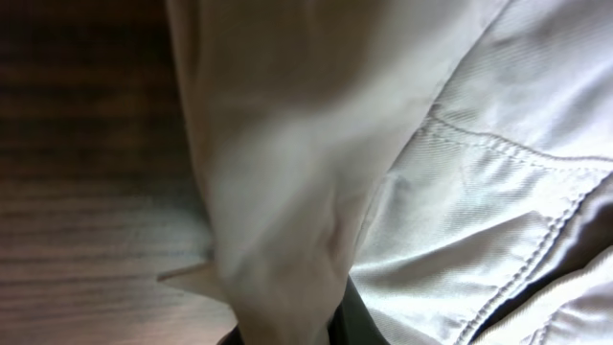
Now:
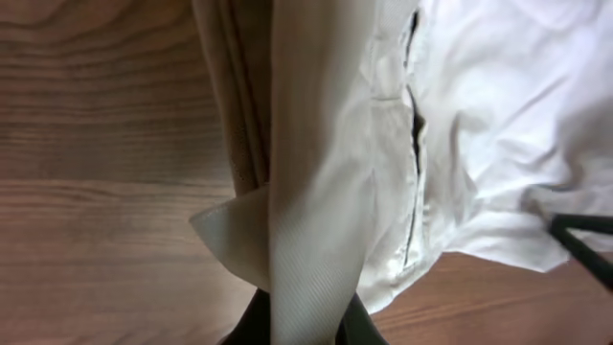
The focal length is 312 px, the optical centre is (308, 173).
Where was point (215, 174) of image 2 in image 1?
[79, 234]
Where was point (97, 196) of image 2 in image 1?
out of view
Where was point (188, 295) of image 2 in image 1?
out of view
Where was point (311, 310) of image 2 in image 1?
moved
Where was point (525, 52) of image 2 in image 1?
out of view
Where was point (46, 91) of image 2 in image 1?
out of view
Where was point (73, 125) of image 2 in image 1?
out of view
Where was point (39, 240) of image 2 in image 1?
out of view
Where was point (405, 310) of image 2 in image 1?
out of view
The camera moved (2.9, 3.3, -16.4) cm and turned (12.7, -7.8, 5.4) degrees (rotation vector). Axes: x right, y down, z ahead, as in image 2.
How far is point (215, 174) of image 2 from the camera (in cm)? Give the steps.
In image 1: (79, 234)
Lens distortion: small
Without the rotation = (79, 234) rotated by (-12.7, 7.8, -5.4) degrees = (134, 321)
Parallax in y = 321 − 174 = 147 px
Pixels from centre = 321 − 173 = 148 px
Depth = (focal length × move down − pixels from centre × move ahead) ÷ parallax = (312 × 3.3 − 148 × (-16.4)) ÷ 147 = (1029.6 − (-2427.2)) ÷ 147 = 3456.8 ÷ 147 = 23.5 cm
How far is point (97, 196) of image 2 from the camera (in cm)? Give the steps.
In image 1: out of view, so can't triangulate
Depth ≈ 22.5 cm
